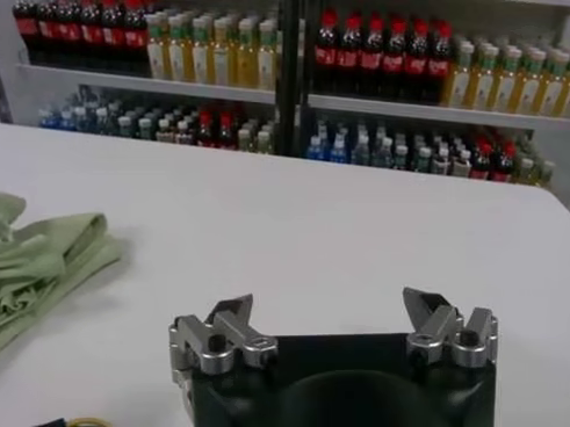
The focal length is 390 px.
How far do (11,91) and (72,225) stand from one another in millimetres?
1313

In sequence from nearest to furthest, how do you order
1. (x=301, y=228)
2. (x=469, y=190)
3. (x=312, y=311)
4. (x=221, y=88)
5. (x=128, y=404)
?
(x=128, y=404)
(x=312, y=311)
(x=301, y=228)
(x=469, y=190)
(x=221, y=88)

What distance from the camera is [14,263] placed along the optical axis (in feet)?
1.063

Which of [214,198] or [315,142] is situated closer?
[214,198]

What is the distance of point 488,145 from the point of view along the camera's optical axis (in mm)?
1239

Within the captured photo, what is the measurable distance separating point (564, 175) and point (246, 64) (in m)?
1.126

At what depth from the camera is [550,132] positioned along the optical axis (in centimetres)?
127.9

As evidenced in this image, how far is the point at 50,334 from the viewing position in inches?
12.00

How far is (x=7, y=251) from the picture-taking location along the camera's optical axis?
0.327 m

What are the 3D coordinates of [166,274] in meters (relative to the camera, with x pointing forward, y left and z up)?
(0.367, 0.109, -0.057)

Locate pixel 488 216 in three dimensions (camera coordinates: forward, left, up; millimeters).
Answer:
(478, -265, -4)

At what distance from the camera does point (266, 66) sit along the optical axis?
1233 mm

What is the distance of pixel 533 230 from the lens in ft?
1.488

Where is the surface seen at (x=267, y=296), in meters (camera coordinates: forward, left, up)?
(0.346, 0.015, -0.074)

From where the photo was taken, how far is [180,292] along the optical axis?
0.346 m

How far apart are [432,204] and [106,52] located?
123.1 centimetres

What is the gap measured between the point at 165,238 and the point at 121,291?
0.274ft

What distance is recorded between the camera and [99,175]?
0.531 meters

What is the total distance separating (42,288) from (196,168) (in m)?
0.266

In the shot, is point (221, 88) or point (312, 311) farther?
point (221, 88)

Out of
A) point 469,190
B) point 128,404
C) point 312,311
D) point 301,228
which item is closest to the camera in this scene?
point 128,404

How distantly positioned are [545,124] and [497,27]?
1.488 ft

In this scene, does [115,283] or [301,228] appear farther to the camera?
[301,228]
